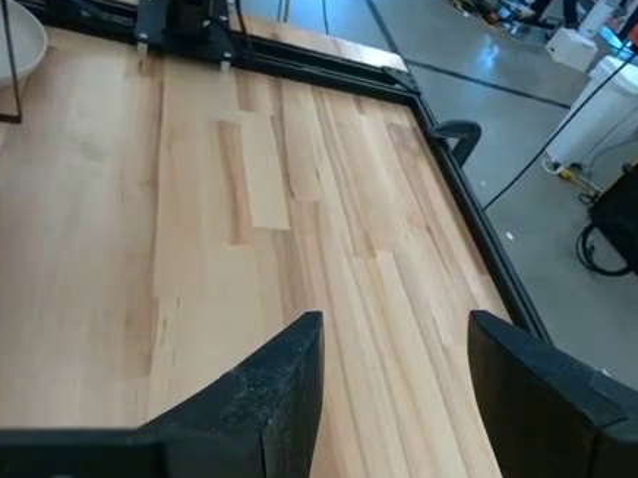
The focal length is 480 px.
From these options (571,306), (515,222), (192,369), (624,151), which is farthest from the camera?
(624,151)

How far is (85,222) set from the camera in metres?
0.444

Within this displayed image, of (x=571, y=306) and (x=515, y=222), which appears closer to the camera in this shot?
(x=571, y=306)

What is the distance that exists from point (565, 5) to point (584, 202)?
2770mm

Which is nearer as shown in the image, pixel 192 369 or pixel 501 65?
pixel 192 369

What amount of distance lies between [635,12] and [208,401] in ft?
18.855

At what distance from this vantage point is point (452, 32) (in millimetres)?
3712

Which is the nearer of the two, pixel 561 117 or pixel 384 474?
pixel 384 474

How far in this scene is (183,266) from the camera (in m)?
0.446

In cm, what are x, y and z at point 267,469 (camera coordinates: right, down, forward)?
(-0.7, 3.0, 6.1)

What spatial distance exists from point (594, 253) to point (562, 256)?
208mm

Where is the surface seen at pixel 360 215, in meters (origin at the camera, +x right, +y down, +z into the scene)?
(0.052, -0.028, 0.574)

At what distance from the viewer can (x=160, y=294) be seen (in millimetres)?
419

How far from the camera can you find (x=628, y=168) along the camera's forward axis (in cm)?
225.1

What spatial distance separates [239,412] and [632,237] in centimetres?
263.4

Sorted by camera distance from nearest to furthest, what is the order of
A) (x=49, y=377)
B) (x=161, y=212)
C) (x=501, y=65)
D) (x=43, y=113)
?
(x=49, y=377) → (x=161, y=212) → (x=43, y=113) → (x=501, y=65)

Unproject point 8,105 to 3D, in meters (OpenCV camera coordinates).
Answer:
(-0.314, -0.135, 0.506)

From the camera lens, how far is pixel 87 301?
1.296 ft

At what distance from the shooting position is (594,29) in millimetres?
4162

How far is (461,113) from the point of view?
9.239 feet

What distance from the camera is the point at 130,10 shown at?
0.673 m

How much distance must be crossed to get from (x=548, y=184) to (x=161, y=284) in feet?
8.658

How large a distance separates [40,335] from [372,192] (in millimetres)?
393
